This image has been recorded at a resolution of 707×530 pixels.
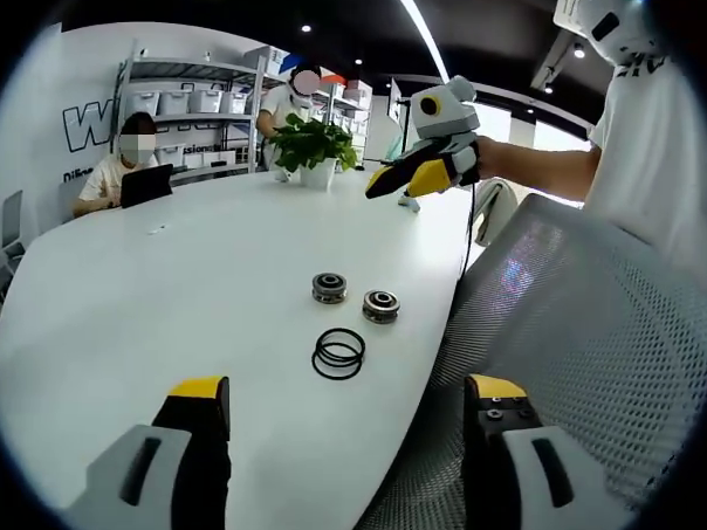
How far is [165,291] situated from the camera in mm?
252

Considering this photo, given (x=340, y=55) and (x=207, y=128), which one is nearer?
(x=207, y=128)

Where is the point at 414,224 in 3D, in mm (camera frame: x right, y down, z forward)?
(163, -109, 640)

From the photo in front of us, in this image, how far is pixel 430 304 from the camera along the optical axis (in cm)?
30.8

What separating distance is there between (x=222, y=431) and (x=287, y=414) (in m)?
0.10

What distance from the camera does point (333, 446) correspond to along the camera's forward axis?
136mm

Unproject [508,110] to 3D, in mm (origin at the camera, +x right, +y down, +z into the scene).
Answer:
(3601, -3621, 4078)

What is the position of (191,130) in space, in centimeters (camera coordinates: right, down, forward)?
(-182.9, -152.2, 203.8)

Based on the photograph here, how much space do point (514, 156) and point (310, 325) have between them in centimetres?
34.2

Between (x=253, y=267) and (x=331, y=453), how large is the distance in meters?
0.28

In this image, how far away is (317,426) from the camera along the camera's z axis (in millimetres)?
149

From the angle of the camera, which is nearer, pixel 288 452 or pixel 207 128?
pixel 288 452

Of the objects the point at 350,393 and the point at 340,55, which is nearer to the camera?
the point at 350,393

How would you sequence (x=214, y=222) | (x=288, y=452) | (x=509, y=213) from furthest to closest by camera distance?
(x=509, y=213)
(x=214, y=222)
(x=288, y=452)

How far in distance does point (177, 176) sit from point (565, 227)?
7.933 feet

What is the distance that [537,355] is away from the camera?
0.15 meters

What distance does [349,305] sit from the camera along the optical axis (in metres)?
0.29

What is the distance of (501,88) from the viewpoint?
3.27m

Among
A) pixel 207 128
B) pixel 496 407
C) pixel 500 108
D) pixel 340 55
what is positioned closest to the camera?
pixel 496 407

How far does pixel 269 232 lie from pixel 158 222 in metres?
0.32

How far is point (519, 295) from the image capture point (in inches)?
9.04

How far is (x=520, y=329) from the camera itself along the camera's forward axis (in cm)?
19.6

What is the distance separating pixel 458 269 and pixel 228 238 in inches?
16.71
